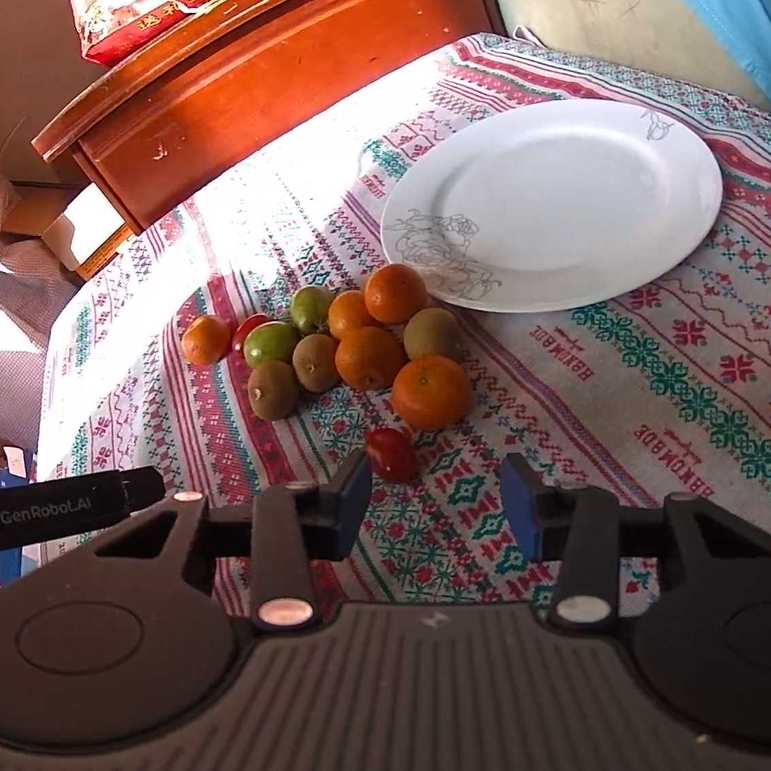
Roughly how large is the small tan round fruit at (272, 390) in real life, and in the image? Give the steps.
Physical span ≈ 2.9 cm
Endpoints: (265, 361), (279, 419)
Span in pixels = √((279 − 265)² + (419 − 361)²) = 60 px
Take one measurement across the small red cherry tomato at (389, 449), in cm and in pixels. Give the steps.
Physical span ≈ 2.5 cm
Endpoints: (381, 427), (402, 483)
Span in pixels = √((402 − 381)² + (483 − 427)²) = 60 px
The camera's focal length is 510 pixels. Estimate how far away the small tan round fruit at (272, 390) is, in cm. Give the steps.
Distance = focal length × physical span / span in pixels = 510 × 2.9 / 60 = 24.6 cm
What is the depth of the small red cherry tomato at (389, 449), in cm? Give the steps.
Distance = focal length × physical span / span in pixels = 510 × 2.5 / 60 = 21.2 cm
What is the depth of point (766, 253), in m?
0.210
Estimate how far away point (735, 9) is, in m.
0.234
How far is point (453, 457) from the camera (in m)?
0.202
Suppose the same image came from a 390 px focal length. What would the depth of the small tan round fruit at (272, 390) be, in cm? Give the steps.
Distance = focal length × physical span / span in pixels = 390 × 2.9 / 60 = 18.9 cm
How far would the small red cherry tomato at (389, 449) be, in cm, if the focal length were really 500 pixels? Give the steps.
Distance = focal length × physical span / span in pixels = 500 × 2.5 / 60 = 20.8 cm
